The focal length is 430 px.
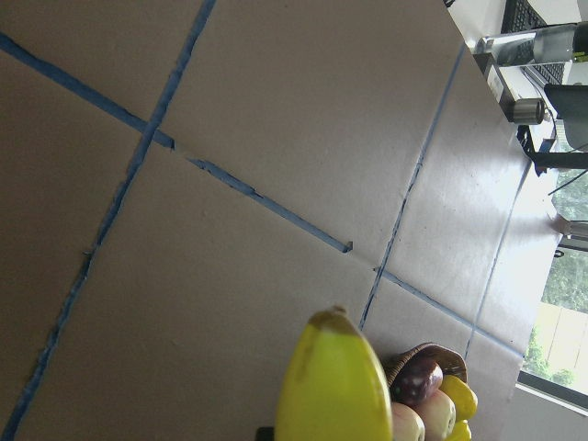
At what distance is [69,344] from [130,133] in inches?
6.99

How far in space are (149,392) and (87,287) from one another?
0.405 feet

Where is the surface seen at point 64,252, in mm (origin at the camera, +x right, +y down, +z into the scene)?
(-177, 23, 329)

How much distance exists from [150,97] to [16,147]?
4.26 inches

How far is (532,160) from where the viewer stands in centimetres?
110.4

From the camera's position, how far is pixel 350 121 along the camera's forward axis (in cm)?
53.4

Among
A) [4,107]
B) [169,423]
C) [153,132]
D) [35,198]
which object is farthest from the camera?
[169,423]

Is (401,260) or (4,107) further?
(401,260)

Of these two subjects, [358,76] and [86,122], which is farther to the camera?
[358,76]

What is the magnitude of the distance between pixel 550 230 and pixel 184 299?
111.7cm

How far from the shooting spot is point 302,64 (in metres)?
0.47

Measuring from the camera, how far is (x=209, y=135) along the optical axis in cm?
40.0

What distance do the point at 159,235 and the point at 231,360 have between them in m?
0.17

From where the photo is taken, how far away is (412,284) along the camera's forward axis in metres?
0.70

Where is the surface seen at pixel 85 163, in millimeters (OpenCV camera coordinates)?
(-161, -46, 330)

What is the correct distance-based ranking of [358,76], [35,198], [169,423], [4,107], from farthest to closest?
[358,76]
[169,423]
[35,198]
[4,107]

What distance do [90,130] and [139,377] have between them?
0.722ft

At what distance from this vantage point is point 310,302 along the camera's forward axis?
0.54 metres

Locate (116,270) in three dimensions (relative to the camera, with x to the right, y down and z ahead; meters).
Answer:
(-0.150, 0.040, 0.359)

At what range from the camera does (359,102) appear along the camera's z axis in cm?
54.0

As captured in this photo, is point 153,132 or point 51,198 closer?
point 51,198

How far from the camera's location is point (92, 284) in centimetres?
34.7

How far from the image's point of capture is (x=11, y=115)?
292 millimetres
